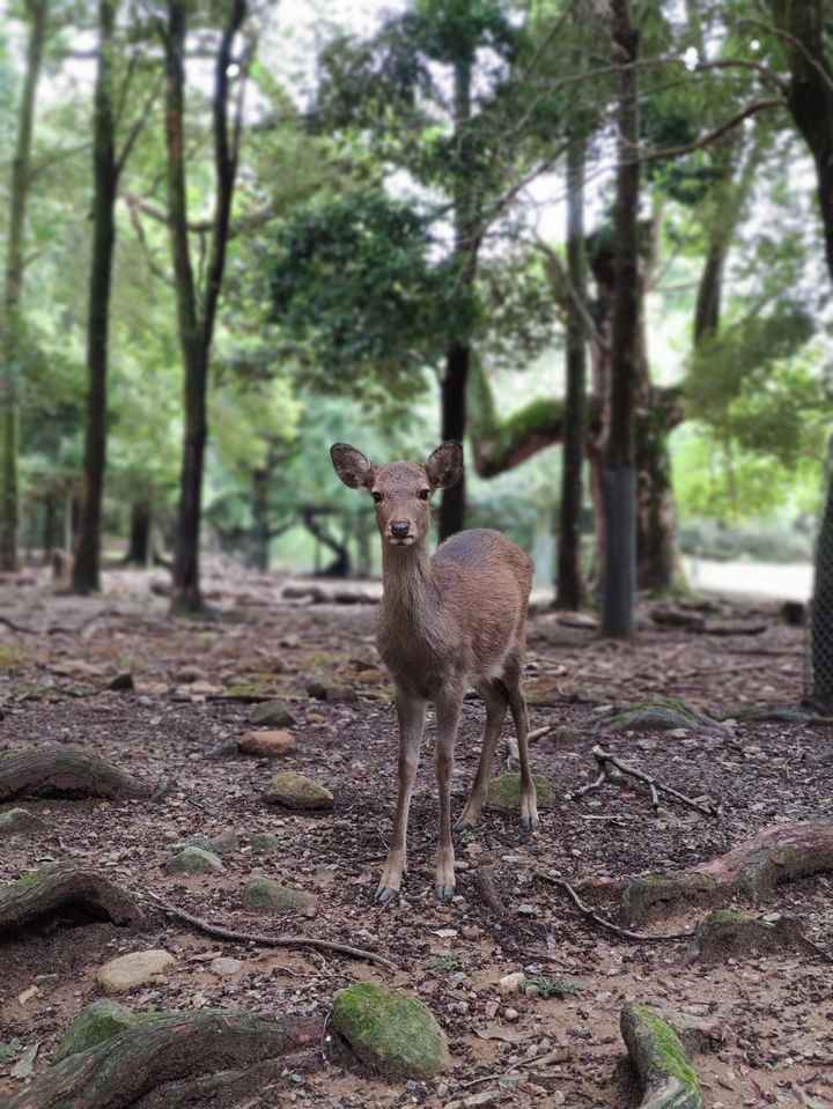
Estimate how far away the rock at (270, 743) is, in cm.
566.4
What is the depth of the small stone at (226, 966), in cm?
339.5
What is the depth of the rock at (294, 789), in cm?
481.6
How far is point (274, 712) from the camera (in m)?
6.352
